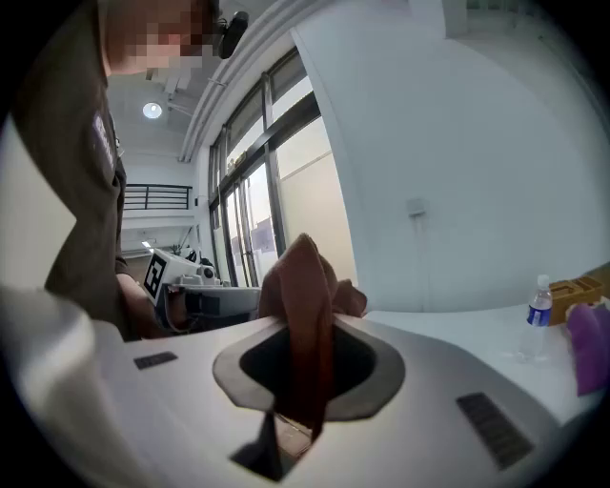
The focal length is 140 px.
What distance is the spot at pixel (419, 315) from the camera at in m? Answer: 0.515 metres
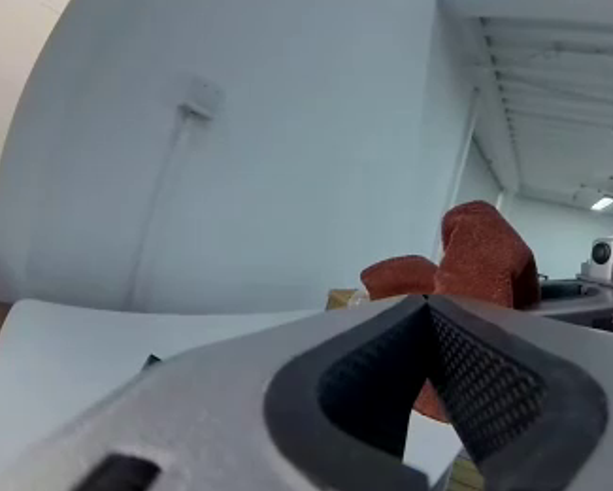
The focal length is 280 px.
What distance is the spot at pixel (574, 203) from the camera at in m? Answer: 3.026 metres
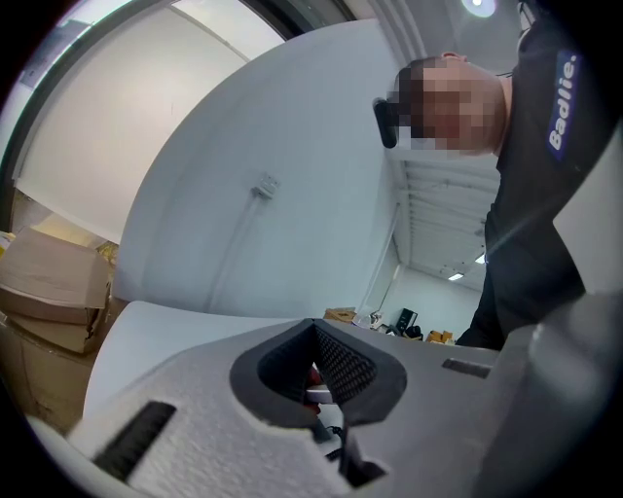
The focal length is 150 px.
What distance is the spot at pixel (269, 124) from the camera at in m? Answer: 0.455 metres
